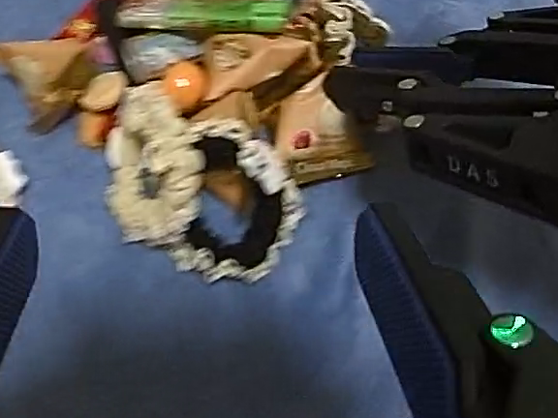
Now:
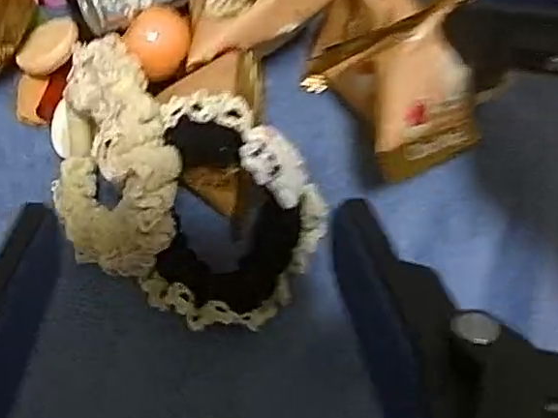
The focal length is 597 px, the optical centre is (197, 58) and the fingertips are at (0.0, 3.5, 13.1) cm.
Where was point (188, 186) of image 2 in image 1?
[207, 184]
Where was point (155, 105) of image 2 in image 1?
[185, 126]
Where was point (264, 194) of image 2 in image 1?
[254, 185]
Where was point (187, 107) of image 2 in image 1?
[205, 128]
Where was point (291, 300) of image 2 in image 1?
[279, 263]
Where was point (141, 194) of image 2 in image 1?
[180, 179]
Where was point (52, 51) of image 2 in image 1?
[108, 94]
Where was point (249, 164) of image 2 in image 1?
[243, 162]
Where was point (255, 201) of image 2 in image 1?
[251, 192]
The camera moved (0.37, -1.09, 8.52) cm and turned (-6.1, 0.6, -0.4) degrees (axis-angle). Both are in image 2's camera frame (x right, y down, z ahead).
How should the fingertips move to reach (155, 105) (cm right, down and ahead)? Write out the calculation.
In image 1: (185, 126)
Lens distortion: small
With the camera's turn undone = (185, 126) rotated by (6.1, -0.6, 0.4) degrees = (179, 62)
Parallax in y = 62 - 105 = -43 px
Pixels from centre = 62 - 58 = 4 px
Depth = (focal length · move down - pixels from centre · move ahead) / parallax = (597 · (-1.09) - 4 · 8.52) / (-43) = (-650.73 - 34.08) / (-43) = -684.81 / (-43) = 15.9 cm
Right of the camera = (x - centre x) · depth / focal length = (155 - 197) · 15.9 / 597 = -1.1 cm
Down from the camera = (y - centre y) · depth / focal length = (105 - 58) · 15.9 / 597 = 1.3 cm
Offset = (right, down, depth) - fingertips = (-1.1, 1.3, 15.9) - (0.0, 3.5, 13.1) = (-1.1, -2.2, 2.8) cm
Between the fingers? no
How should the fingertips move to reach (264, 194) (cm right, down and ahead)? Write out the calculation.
In image 1: (254, 185)
Lens distortion: small
With the camera's turn undone = (254, 185) rotated by (6.1, -0.6, 0.4) degrees = (246, 120)
Parallax in y = 120 - 194 = -74 px
Pixels from centre = 120 - 58 = 62 px
Depth = (focal length · move down - pixels from centre · move ahead) / parallax = (597 · (-1.09) - 62 · 8.52) / (-74) = (-650.73 - 528.24) / (-74) = -1178.97 / (-74) = 15.9 cm
Right of the camera = (x - centre x) · depth / focal length = (264 - 197) · 15.9 / 597 = 1.8 cm
Down from the camera = (y - centre y) · depth / focal length = (194 - 58) · 15.9 / 597 = 3.6 cm
Offset = (right, down, depth) - fingertips = (1.8, 3.6, 15.9) - (0.0, 3.5, 13.1) = (1.8, 0.1, 2.8) cm
Between the fingers? no
